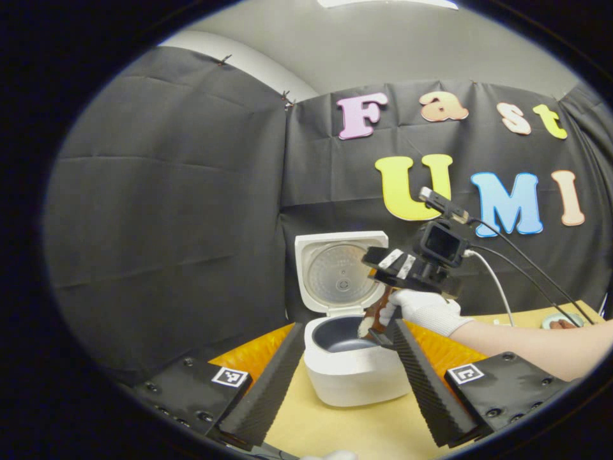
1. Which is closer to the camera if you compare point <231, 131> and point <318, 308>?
point <318, 308>
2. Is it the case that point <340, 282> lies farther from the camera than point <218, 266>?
No
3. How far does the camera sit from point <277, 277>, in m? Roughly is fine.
1.03
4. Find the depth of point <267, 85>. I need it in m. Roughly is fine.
1.01
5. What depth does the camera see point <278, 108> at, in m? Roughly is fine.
1.11
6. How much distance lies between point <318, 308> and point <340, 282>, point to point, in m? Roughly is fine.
0.12
